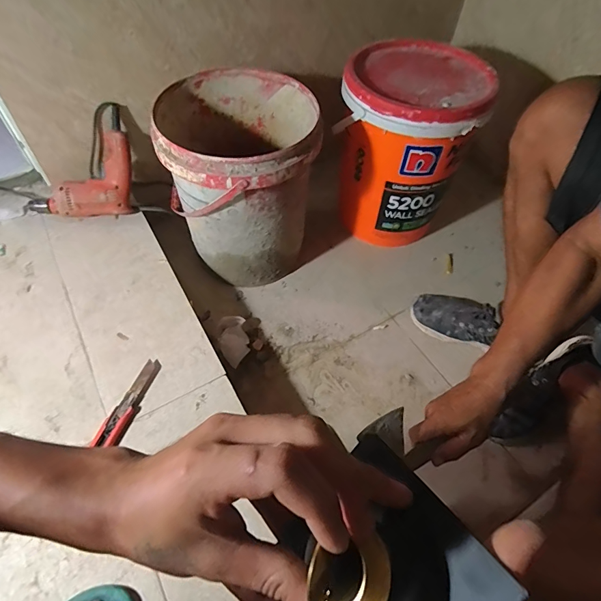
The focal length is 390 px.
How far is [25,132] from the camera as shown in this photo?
80.9cm

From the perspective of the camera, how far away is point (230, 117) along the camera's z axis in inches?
34.70

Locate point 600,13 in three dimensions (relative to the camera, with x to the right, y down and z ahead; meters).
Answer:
(0.662, -0.633, 0.855)

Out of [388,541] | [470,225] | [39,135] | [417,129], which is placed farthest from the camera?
[470,225]

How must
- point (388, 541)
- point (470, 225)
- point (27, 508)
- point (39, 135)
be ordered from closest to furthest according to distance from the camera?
1. point (388, 541)
2. point (27, 508)
3. point (39, 135)
4. point (470, 225)

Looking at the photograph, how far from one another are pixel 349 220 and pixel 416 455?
2.229 feet

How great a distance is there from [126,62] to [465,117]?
68.4cm

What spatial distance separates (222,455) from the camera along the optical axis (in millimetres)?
162

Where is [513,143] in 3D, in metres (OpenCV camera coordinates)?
(0.352, -0.260, 0.640)

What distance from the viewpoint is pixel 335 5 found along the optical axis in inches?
35.83

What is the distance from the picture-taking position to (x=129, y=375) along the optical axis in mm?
663

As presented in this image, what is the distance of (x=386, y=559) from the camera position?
0.173 metres

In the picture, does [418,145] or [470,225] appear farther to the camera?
[470,225]

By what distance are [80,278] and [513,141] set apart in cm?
84.2

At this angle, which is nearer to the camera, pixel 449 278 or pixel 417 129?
pixel 417 129

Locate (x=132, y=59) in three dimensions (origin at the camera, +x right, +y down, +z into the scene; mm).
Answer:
(-343, -494, 795)

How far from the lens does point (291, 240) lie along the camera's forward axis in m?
0.883

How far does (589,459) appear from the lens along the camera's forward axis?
0.526 metres

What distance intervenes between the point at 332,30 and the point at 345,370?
0.833m

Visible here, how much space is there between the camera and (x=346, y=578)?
0.171 m

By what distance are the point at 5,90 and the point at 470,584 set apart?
987 mm

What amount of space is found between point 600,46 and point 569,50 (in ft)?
0.247
